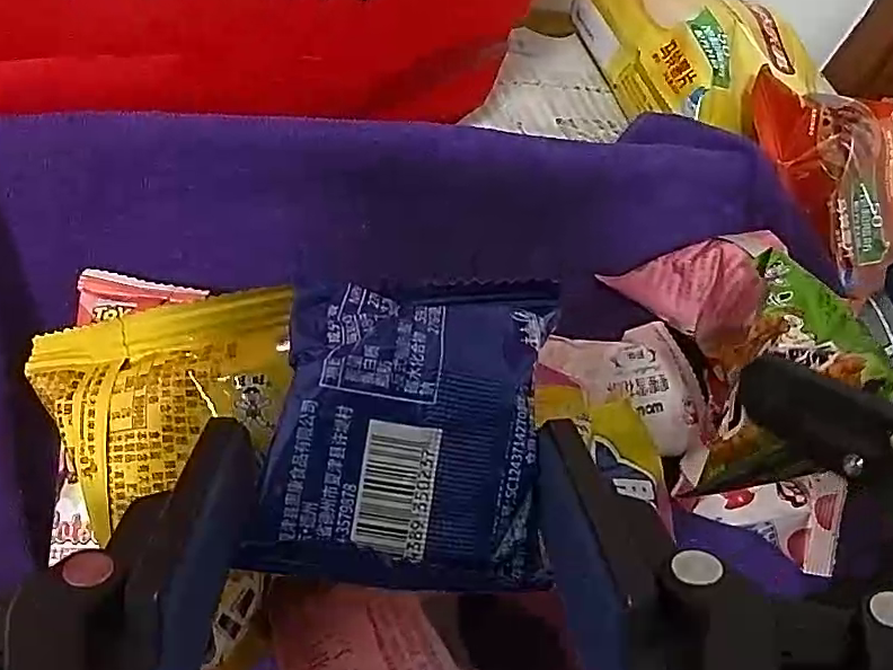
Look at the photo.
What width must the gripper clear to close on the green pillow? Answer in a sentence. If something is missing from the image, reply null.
null
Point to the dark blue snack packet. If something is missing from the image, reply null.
<415, 435>
